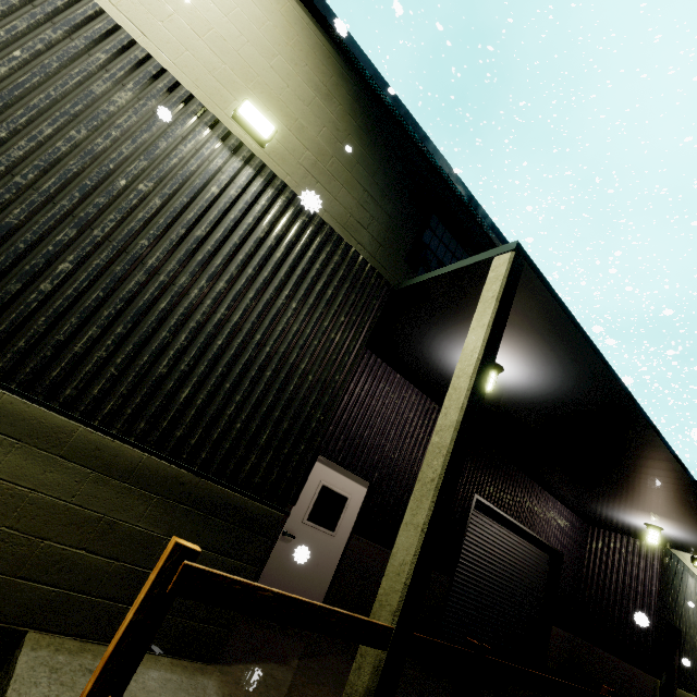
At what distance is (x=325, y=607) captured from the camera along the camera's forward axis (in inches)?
82.9

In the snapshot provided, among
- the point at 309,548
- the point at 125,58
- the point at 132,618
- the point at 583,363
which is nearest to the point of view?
the point at 132,618

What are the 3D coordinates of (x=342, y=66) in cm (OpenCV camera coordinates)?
(-9, -423, 524)

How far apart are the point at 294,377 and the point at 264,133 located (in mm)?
2968

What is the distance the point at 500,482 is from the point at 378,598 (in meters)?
8.37

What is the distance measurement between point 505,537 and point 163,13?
12863 millimetres

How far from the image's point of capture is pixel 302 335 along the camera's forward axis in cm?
441

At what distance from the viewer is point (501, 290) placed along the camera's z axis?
11.6 feet

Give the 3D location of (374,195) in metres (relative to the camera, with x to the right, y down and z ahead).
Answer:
(0.39, -2.35, 5.35)

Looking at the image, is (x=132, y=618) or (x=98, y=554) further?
(x=98, y=554)

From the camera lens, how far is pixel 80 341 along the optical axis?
124 inches

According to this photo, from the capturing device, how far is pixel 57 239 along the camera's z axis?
10.3ft

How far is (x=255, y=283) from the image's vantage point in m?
4.13

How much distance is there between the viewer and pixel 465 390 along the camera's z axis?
3.11 m

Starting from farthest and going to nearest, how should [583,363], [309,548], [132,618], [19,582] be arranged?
[309,548], [583,363], [19,582], [132,618]

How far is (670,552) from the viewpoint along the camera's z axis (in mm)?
11008

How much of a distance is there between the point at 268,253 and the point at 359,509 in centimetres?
542

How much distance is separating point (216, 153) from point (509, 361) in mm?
5030

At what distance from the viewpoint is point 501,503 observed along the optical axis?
9625 mm

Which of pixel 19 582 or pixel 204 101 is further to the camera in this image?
pixel 204 101

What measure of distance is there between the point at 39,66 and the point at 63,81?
0.59 ft

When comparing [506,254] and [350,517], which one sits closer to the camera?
[506,254]

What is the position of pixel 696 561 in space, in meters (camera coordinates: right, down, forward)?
(11.88, 7.27, 11.90)
